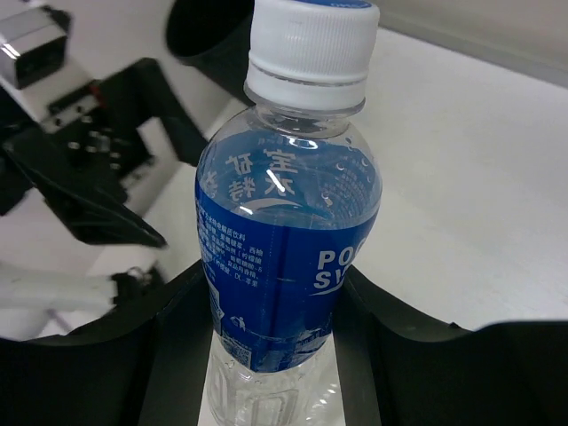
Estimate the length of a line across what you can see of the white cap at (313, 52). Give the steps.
True span ≈ 3.3 cm
Edges: (251, 47), (369, 58)
Span in the image = √((369 - 251)² + (58 - 47)²) = 119 px
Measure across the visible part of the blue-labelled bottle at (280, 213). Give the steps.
True span ≈ 5.5 cm
Edges: (198, 213), (376, 213)
Span in the image = 376 - 198 = 178 px
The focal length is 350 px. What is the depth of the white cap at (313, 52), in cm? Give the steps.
Distance from the camera = focal length × true span / span in the image = 350 × 3.3 / 119 = 9.7 cm
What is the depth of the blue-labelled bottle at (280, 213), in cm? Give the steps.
Distance from the camera = focal length × true span / span in the image = 350 × 5.5 / 178 = 10.8 cm
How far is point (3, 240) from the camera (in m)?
0.779
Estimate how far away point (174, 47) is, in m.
0.574
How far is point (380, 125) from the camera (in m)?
0.630
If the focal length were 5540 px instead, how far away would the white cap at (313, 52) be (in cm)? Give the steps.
Distance from the camera = focal length × true span / span in the image = 5540 × 3.3 / 119 = 153.6 cm
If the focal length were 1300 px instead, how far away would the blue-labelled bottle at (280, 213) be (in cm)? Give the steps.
Distance from the camera = focal length × true span / span in the image = 1300 × 5.5 / 178 = 40.2 cm
